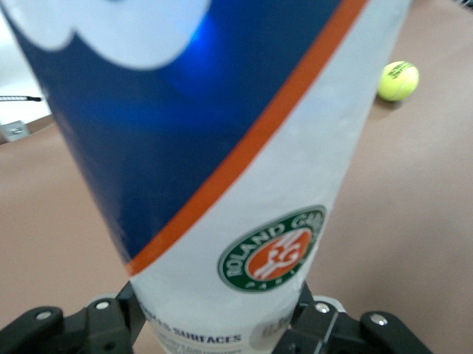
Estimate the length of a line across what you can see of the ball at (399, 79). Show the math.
Real size ~ 6.3 cm
Opposite edges: (392, 101), (405, 62)
Size in the image = sqrt((405 - 392)**2 + (101 - 62)**2) = 41 px
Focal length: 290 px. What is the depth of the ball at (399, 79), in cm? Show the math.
Distance = focal length * real size / size in the image = 290 * 6.3 / 41 = 44.6 cm
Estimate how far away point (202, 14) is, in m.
0.047
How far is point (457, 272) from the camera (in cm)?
35.4
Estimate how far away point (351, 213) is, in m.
0.371
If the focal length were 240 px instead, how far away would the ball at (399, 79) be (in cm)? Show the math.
Distance = focal length * real size / size in the image = 240 * 6.3 / 41 = 36.9 cm
